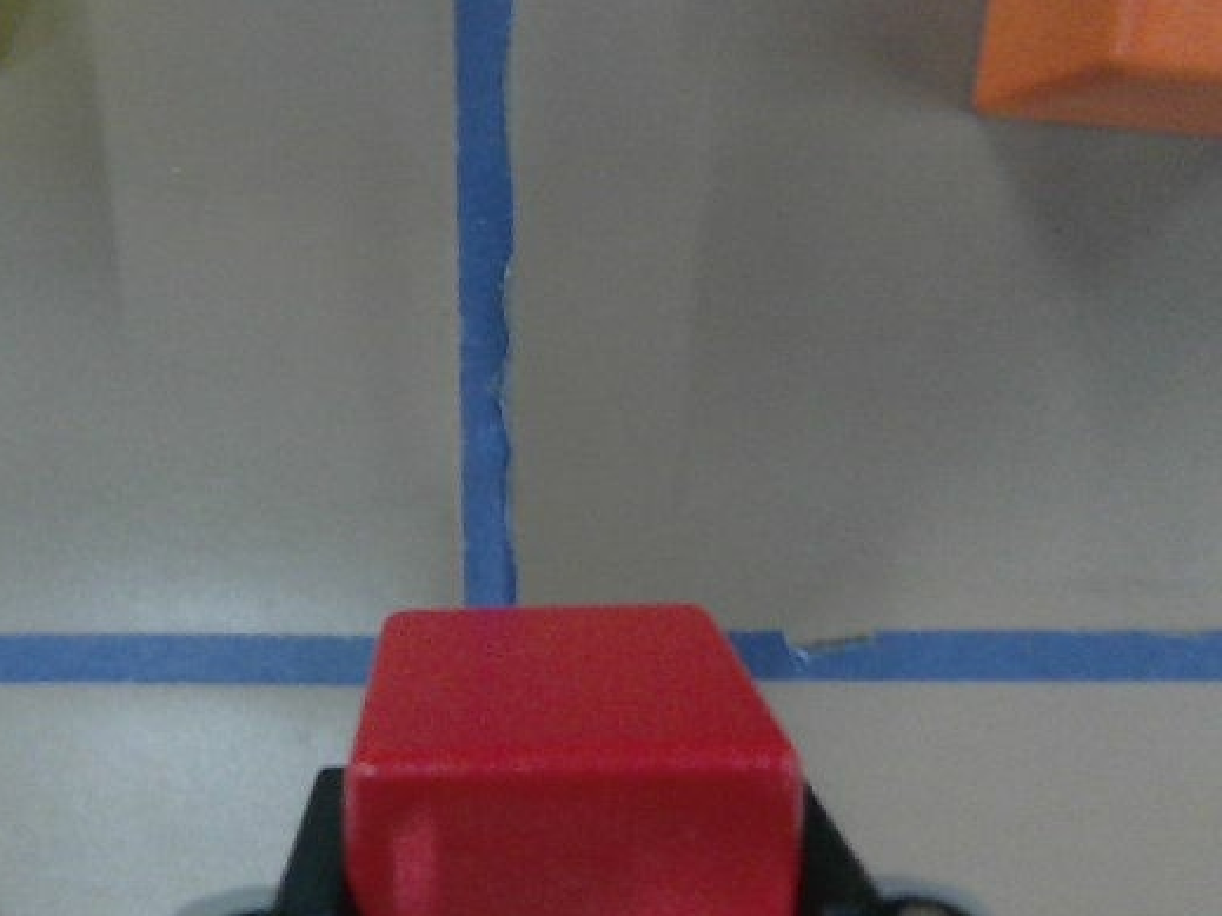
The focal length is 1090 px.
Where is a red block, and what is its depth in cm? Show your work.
Location: (575, 792)
Edge pixels: (347, 800), (801, 800)
Apparent size = 801 - 347 = 454 px
Physical size: about 5.0 cm
Depth = focal length * physical size / apparent size = 1090 * 5.0 / 454 = 12.0 cm
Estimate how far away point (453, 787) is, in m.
0.12
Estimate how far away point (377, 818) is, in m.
0.12
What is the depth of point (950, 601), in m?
0.20
